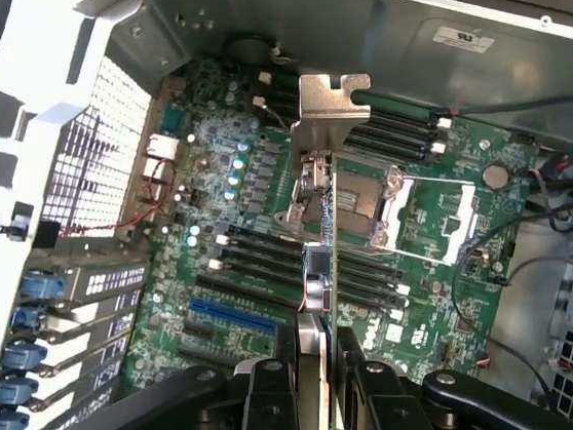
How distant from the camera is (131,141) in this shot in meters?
0.295

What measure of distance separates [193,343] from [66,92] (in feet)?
0.704

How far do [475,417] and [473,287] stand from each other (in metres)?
0.253

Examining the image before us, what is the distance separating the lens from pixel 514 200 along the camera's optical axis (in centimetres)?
32.3

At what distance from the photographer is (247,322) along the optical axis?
32.7 centimetres

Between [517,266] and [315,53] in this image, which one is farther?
[517,266]

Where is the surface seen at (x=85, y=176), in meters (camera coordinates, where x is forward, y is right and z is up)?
(0.244, -0.122, 0.024)

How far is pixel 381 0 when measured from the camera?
202mm

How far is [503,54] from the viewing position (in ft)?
0.751

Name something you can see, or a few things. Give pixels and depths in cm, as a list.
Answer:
- card (321, 258): 15.6 cm

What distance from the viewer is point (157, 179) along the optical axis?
0.315 meters

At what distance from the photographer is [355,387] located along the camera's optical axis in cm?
10.7

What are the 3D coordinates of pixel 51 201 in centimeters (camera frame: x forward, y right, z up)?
(21.1, -12.4, 0.7)

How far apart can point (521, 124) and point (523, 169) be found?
3.6cm

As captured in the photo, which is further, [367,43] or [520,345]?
[520,345]

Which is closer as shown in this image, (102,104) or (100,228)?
(102,104)

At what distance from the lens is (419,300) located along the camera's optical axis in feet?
1.061

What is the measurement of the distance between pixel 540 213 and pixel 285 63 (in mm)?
226
